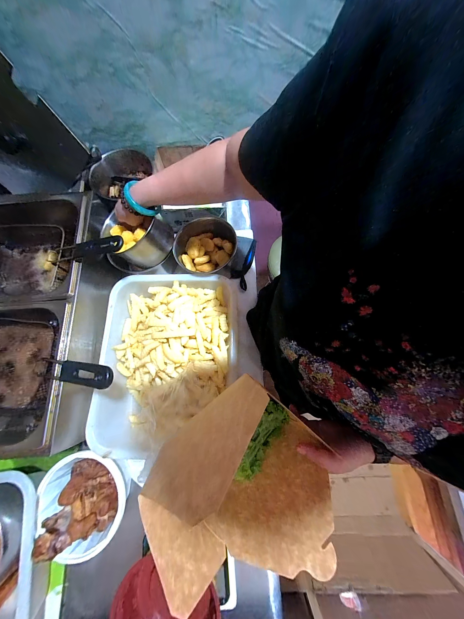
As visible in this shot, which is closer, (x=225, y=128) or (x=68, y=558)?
(x=68, y=558)

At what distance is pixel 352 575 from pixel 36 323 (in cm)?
149.8

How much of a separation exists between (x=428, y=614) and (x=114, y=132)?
1.90m

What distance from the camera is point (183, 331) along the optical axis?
16.54 inches

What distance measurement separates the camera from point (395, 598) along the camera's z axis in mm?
769

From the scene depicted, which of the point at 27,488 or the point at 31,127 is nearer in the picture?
the point at 27,488

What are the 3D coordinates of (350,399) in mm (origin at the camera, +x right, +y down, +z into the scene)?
(124, 94, 213)

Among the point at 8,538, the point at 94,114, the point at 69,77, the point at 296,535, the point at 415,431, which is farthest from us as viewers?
the point at 94,114

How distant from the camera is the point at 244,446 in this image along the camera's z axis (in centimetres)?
18.8

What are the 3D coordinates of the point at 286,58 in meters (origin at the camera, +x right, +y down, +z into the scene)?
(0.114, -0.528, 0.428)

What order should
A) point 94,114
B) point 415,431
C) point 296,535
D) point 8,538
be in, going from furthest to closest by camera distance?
1. point 94,114
2. point 8,538
3. point 296,535
4. point 415,431

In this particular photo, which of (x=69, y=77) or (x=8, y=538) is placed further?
(x=69, y=77)

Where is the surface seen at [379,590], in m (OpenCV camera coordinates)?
(0.577, 1.095, 0.794)

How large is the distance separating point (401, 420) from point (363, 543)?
4.406 ft

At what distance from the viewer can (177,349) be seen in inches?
17.05

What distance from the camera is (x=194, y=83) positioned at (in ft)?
1.52

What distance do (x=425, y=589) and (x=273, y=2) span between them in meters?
1.84

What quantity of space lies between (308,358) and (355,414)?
72 mm

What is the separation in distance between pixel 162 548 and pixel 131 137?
2.721 ft

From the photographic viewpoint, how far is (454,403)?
15.8 centimetres

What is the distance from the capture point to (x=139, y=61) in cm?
43.3

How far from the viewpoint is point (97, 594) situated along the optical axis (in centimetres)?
39.6

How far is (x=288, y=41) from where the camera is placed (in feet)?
1.33
